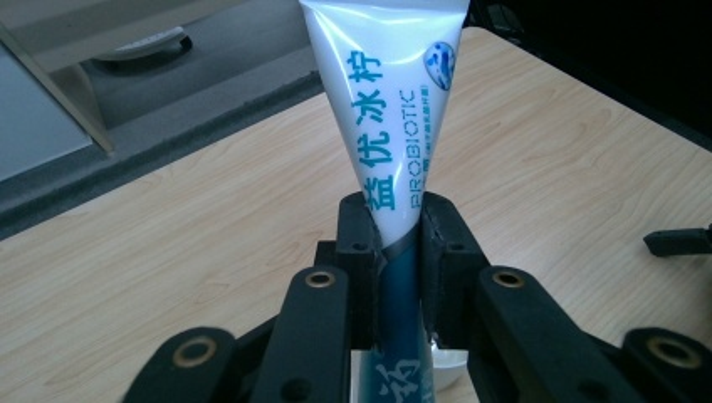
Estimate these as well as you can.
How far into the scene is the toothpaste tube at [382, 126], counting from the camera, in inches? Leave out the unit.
3.4
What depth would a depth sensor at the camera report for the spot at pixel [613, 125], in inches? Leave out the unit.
16.1
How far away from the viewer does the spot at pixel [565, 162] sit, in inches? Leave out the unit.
15.1
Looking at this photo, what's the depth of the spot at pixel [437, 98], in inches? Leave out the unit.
3.4
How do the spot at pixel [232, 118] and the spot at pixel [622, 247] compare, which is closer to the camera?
spot at pixel [622, 247]
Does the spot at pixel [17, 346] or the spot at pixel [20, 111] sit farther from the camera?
spot at pixel [20, 111]
